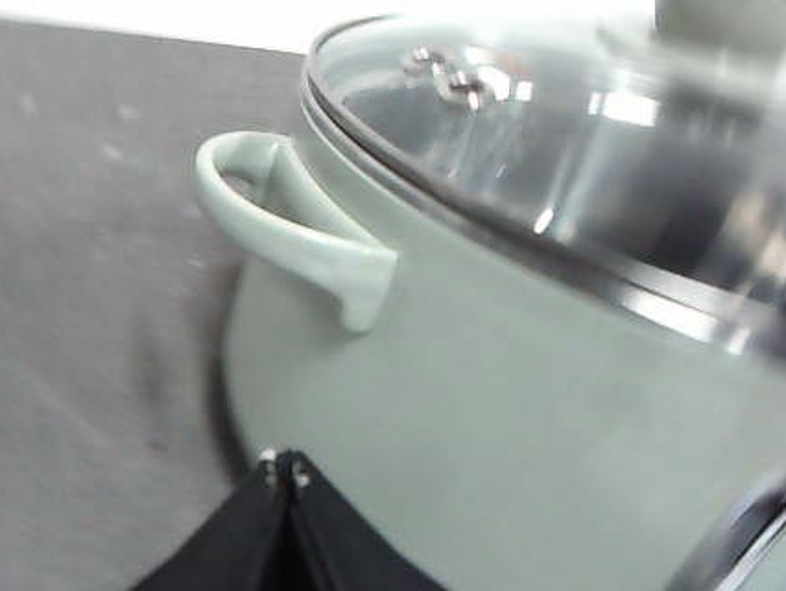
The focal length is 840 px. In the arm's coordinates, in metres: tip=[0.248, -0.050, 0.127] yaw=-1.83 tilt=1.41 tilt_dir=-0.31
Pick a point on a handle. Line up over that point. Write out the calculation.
Handle: pixel (290, 228)
Going straight down, the gripper lands: below the picture
Offset right in the picture ≈ -0.001 m
Offset up in the picture ≈ 0.081 m
Picture right, in the arm's axes = (cos(yaw), sin(yaw)) = (cos(-1.83), sin(-1.83)) = (-0.256, -0.967)
Picture up, in the arm's axes = (-sin(yaw), cos(yaw)) = (0.967, -0.256)
Move = offset right * picture right + offset up * picture up = -0.001 * (-0.256, -0.967) + 0.081 * (0.967, -0.256) = (0.079, -0.020) m
Target = tip + move = (0.248, -0.050) + (0.079, -0.020) = (0.327, -0.070) m
Length of the move = sqrt(0.079^2 + (-0.020)^2) = 0.081 m
Lined up already (within 0.02 m)? 0.081 >= 0.02, so no
